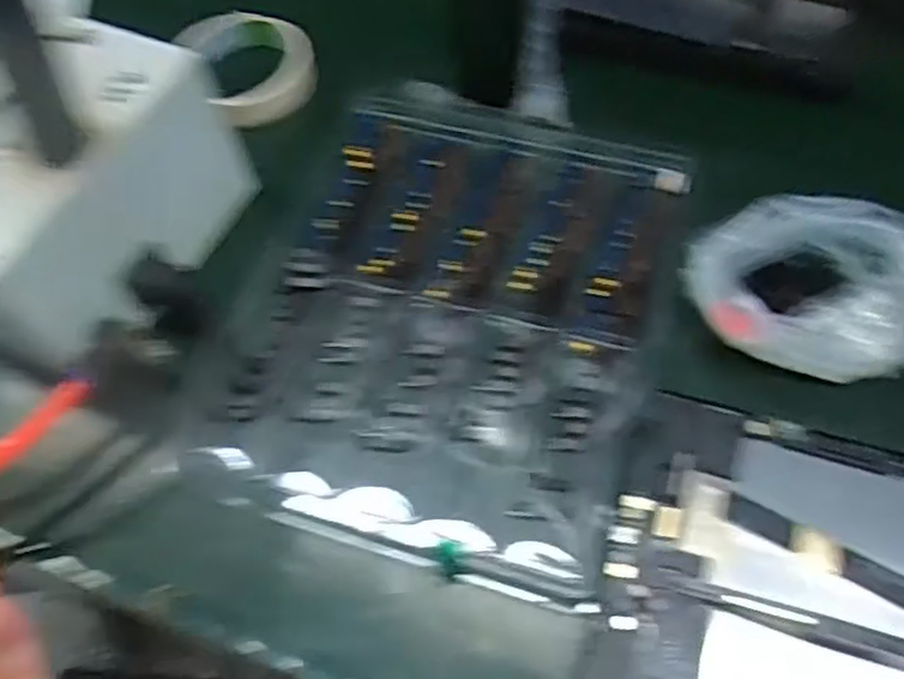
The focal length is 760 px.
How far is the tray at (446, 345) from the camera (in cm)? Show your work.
Edges: (510, 116), (389, 557)
True span: about 25.3 cm
Span in pixels = sqrt((510 - 389)^2 + (557 - 116)^2) = 457 px
Depth = focal length * true span / span in pixels = 760 * 25.3 / 457 = 42.1 cm
